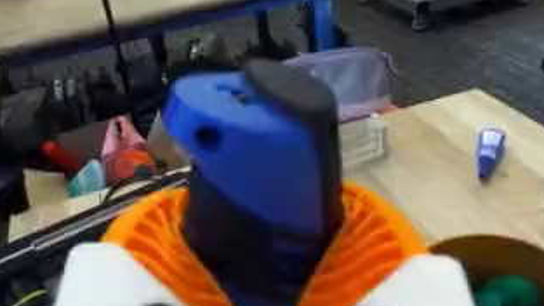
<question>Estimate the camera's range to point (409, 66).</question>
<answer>323.4 cm or so.</answer>
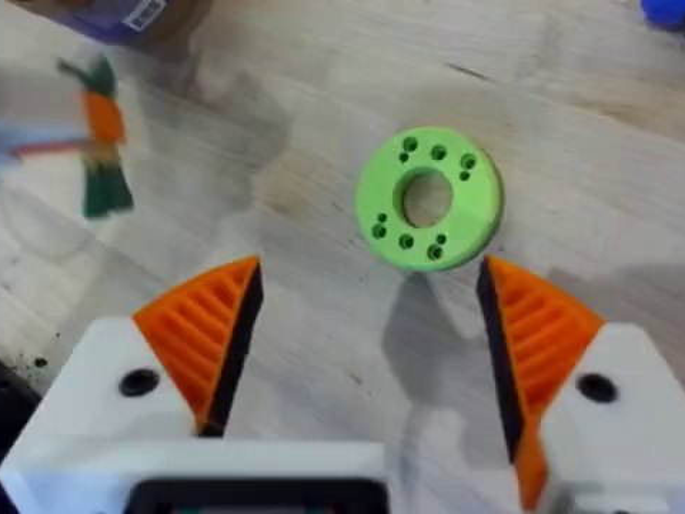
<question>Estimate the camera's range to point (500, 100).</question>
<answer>32.1 cm or so.</answer>
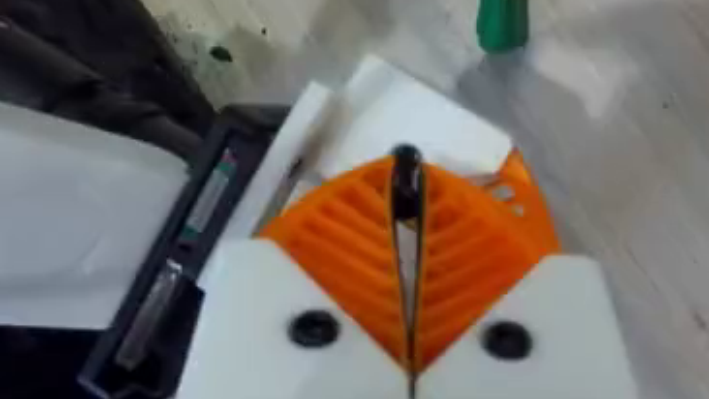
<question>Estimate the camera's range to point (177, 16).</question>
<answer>42.4 cm or so.</answer>
